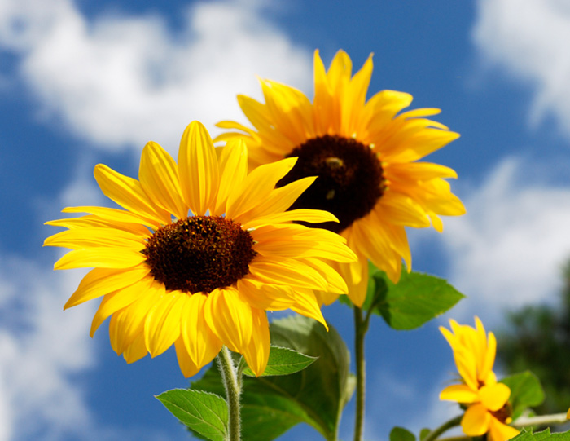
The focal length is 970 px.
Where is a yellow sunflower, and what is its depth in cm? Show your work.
Location: (198, 253)
Edges: (44, 244), (347, 249)
Span in pixels = √((347 - 44)² + (249 - 244)²) = 303 px
True span ≈ 14.4 cm
Depth = focal length · true span / span in pixels = 970 · 14.4 / 303 = 46.1 cm
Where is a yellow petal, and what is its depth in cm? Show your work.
Location: (96, 239)
Edges: (46, 238), (144, 240)
Span in pixels = √((144 - 46)² + (240 - 238)²) = 98 px
True span ≈ 4.5 cm
Depth = focal length · true span / span in pixels = 970 · 4.5 / 98 = 44.5 cm
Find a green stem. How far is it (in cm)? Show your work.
Location: (230, 393)
Edges: (225, 346), (236, 440)
Span in pixels = √((236 - 225)² + (440 - 346)²) = 95 px
True span ≈ 4.2 cm
Depth = focal length · true span / span in pixels = 970 · 4.2 / 95 = 42.9 cm
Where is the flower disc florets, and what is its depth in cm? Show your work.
Location: (199, 253)
Edges: (146, 258), (252, 249)
Span in pixels = √((252 - 146)² + (258 - 249)²) = 106 px
True span ≈ 5.1 cm
Depth = focal length · true span / span in pixels = 970 · 5.1 / 106 = 46.7 cm
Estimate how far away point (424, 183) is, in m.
0.664
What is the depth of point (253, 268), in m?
0.462
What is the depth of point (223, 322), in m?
0.417
